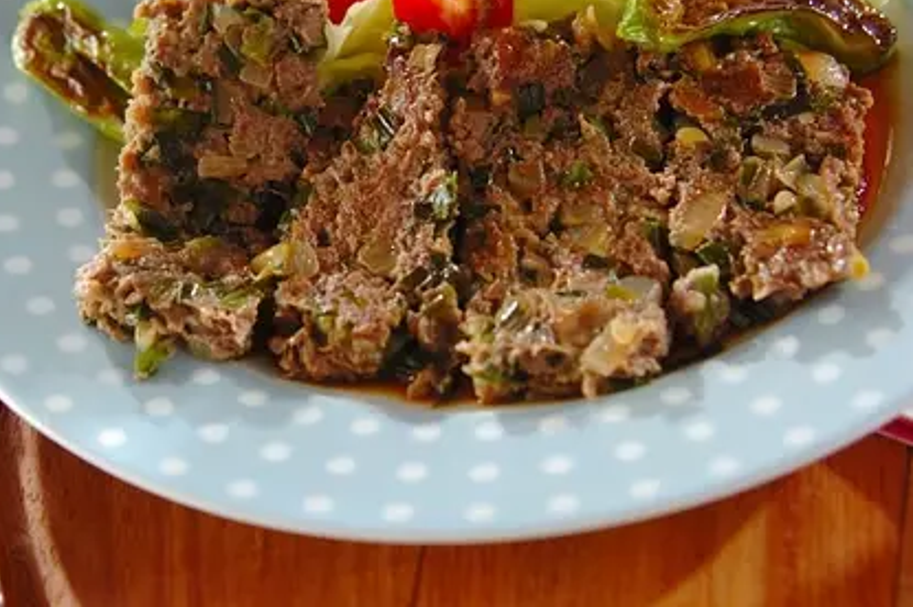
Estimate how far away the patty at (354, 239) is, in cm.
86.0
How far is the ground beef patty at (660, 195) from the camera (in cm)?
85.0
